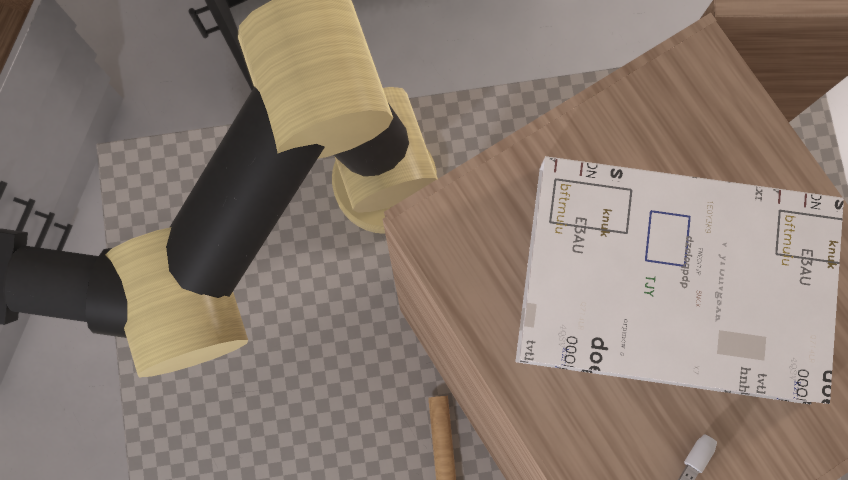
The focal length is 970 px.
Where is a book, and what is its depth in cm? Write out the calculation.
Pixel: (682, 281)
Opposite edges: (528, 259), (836, 302)
Size in pixels = sqrt((836 - 528)^2 + (302 - 259)^2) = 311 px
True size: about 20.2 cm
Depth = focal length * true size / size in pixels = 970 * 20.2 / 311 = 63.0 cm
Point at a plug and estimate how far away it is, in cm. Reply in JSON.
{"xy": [698, 457], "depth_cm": 62.9}
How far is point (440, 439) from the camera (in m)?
1.204
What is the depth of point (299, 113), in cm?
78.4
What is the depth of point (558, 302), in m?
0.628
